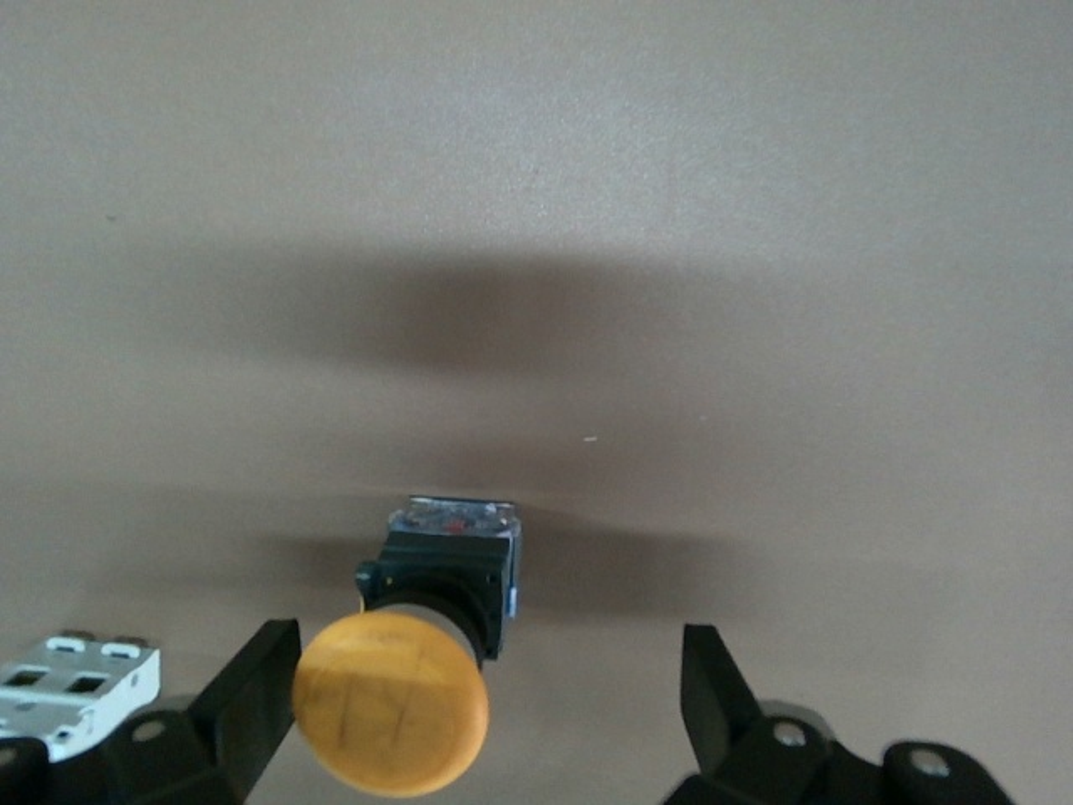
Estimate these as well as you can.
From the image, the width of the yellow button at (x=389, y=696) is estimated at 38 mm.
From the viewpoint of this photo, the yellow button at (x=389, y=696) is 122 mm away.
